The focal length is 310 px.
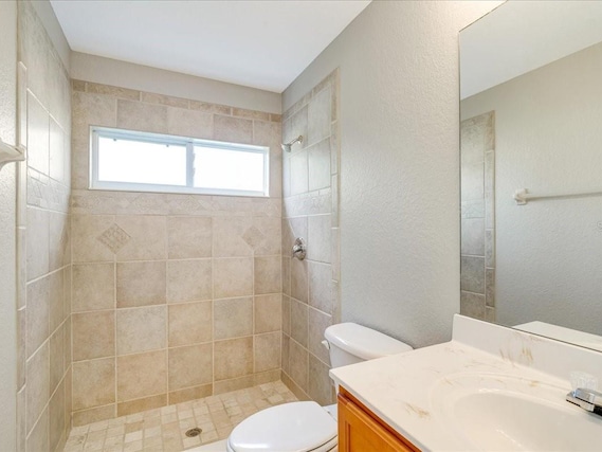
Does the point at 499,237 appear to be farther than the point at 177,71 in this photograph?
No

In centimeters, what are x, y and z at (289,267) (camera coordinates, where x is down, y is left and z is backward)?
(33, 9, -249)

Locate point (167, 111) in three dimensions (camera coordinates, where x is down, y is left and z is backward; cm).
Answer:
(-84, 97, -229)

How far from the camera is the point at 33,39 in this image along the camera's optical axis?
140 centimetres

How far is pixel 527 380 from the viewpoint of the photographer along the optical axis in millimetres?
821

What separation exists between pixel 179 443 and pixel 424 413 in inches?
71.5

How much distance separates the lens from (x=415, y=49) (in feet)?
4.19

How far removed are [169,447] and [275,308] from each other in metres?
1.11

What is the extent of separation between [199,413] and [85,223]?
1.51 meters

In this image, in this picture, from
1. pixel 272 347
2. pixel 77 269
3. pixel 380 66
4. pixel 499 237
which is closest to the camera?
pixel 499 237

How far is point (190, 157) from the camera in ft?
8.02

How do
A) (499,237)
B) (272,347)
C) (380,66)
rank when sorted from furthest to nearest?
(272,347) > (380,66) > (499,237)

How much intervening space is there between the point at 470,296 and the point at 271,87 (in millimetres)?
2191

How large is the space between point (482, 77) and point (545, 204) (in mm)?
489

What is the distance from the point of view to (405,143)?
52.3 inches

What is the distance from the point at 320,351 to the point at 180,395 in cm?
112

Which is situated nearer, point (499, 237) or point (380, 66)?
point (499, 237)

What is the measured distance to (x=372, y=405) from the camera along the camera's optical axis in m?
0.73

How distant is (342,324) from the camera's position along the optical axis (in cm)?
160

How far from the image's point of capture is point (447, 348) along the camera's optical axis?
1.05 meters

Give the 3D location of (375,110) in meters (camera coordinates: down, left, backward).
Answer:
(-0.57, -0.37, -1.52)

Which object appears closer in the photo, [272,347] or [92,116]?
[92,116]

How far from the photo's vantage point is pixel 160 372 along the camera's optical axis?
2.25 meters
